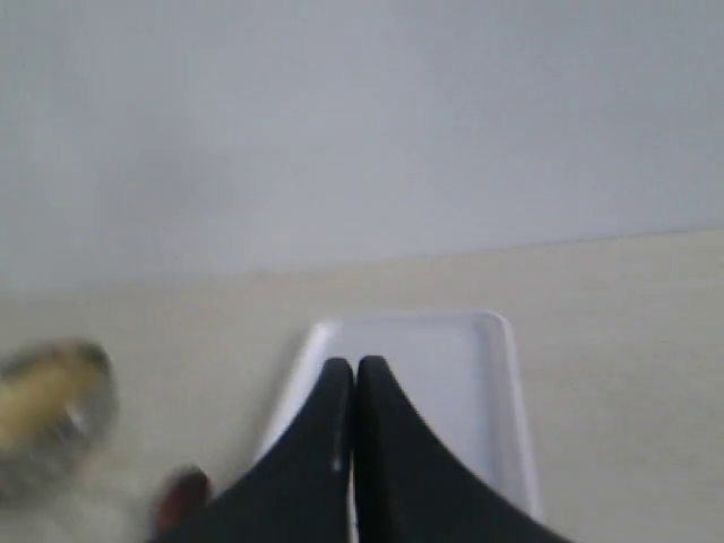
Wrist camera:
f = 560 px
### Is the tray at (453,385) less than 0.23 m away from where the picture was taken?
No.

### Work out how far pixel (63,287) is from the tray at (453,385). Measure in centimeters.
56.7 cm.

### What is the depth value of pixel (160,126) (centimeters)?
65.5 cm.

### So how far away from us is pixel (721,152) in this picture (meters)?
0.612 m.

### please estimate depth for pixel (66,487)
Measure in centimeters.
44.4 cm.

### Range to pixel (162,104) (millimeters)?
643 mm.

